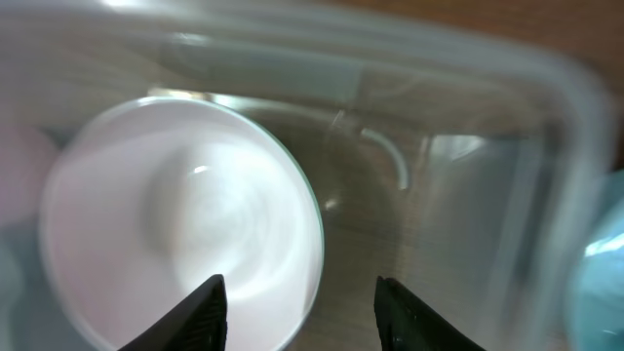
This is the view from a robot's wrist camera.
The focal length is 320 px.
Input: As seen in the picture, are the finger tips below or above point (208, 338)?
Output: The finger tips appear above point (208, 338) in the picture.
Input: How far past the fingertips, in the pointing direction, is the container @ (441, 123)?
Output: Approx. 9.7 cm.
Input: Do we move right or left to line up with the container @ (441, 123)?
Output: Right, as far as I can tell.
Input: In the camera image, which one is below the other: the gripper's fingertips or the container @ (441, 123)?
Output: The gripper's fingertips appear below the container @ (441, 123) in the camera image.
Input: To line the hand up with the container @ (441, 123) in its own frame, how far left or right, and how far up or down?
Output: Move the gripper 7.2 cm to the right and 2.5 cm up.
